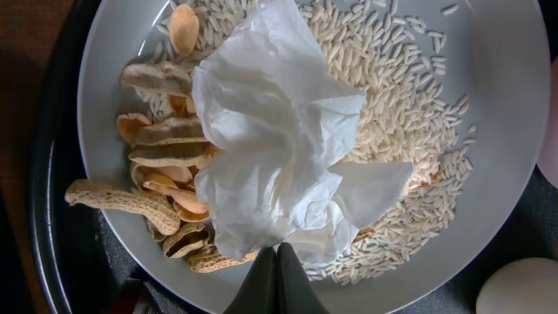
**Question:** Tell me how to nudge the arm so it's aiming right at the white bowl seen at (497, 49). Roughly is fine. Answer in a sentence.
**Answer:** 4 inches right and 2 inches up should do it.

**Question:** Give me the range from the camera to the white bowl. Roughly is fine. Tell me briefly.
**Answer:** Roughly 5 inches from the viewpoint.

